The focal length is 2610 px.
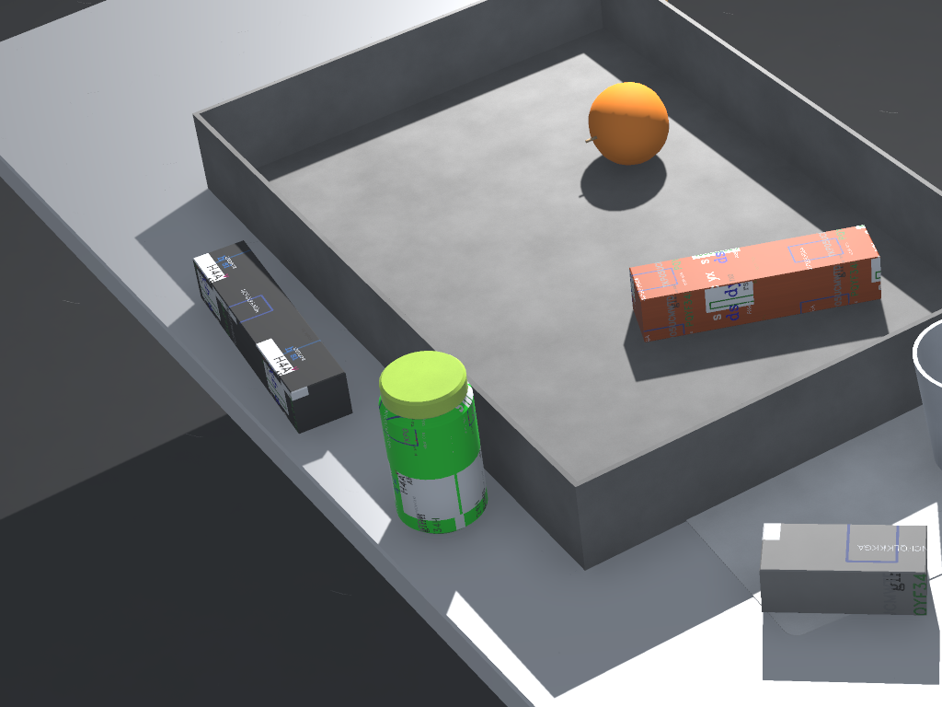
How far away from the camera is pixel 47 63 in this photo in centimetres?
240.8

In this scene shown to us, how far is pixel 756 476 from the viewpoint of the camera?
182.2 cm

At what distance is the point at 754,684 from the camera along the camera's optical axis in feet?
5.50

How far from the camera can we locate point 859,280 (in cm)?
196.3

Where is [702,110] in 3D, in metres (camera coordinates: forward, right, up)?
(2.215, 0.196, 0.207)

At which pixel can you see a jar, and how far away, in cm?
(432,442), 176.8 cm

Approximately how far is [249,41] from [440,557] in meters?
0.75

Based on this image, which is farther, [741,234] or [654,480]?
[741,234]

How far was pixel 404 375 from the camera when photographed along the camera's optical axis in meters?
1.78

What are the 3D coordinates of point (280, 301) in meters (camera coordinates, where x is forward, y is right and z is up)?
(2.000, -0.146, 0.040)

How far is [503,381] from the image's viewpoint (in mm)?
1950

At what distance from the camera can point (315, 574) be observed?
273.6cm

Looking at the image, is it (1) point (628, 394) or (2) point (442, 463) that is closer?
(2) point (442, 463)

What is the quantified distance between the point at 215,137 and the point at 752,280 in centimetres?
47.5

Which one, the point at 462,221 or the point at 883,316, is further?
the point at 462,221

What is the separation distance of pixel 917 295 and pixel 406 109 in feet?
1.71

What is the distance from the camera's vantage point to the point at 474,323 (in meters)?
2.01

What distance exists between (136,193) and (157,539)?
0.68 meters
